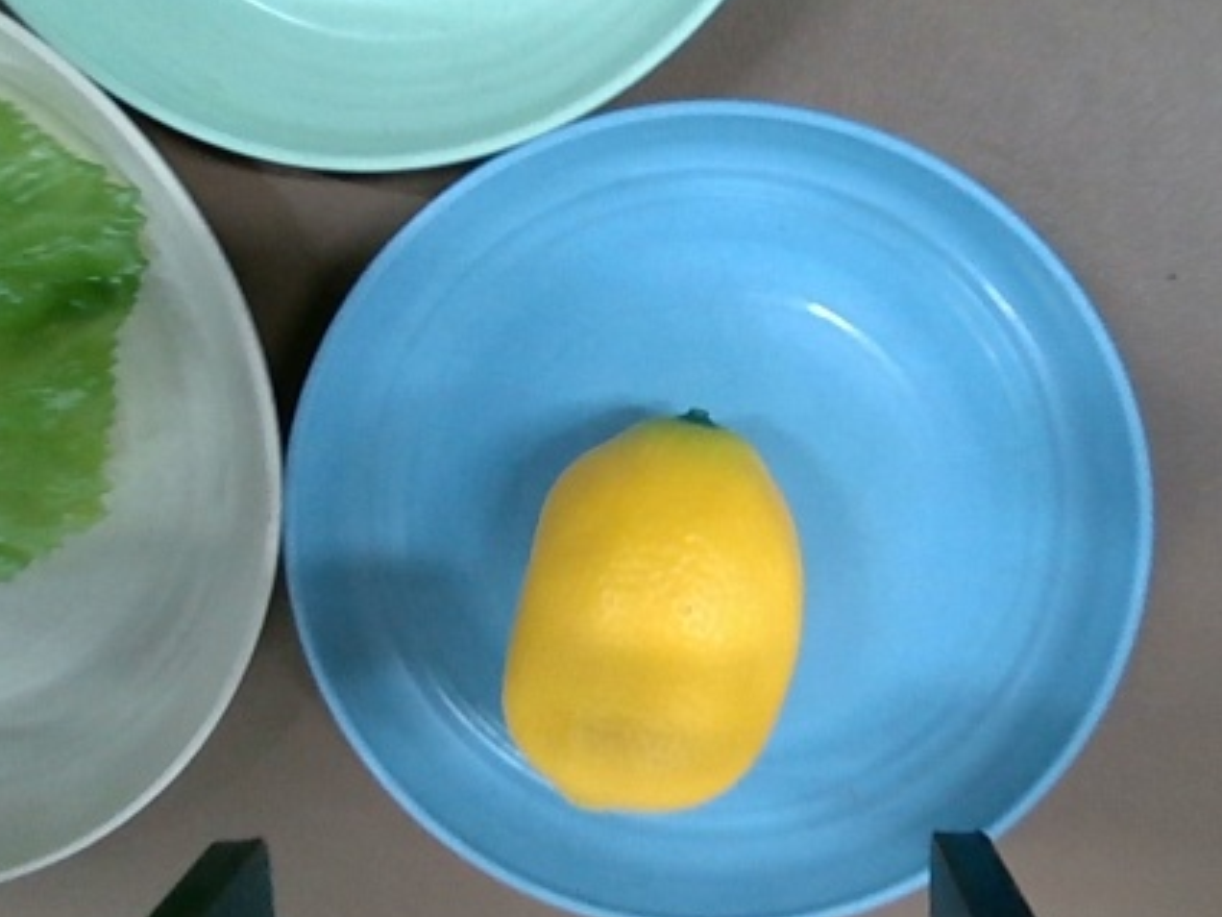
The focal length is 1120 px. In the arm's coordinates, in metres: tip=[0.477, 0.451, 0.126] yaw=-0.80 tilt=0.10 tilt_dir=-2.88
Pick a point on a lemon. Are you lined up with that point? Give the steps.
Lemon: at (655, 615)
Spot straight below the gripper: (631, 698)
Error right in the image ≈ 0.005 m
Error up in the image ≈ 0.017 m
Image right, in the arm's axes = (cos(yaw), sin(yaw)) = (cos(-0.80), sin(-0.80)) = (0.697, -0.717)
Image up, in the arm's axes = (-sin(yaw), cos(yaw)) = (0.717, 0.697)
Move = error right × image right + error up × image up = 0.005 × (0.697, -0.717) + 0.017 × (0.717, 0.697) = (0.016, 0.008) m
Target = tip + move = (0.477, 0.451) + (0.016, 0.008) = (0.493, 0.459) m
Distance to move = √(0.016² + 0.008²) = 0.018 m
Lined up (within 0.02 m)? 0.018 < 0.02, so yes
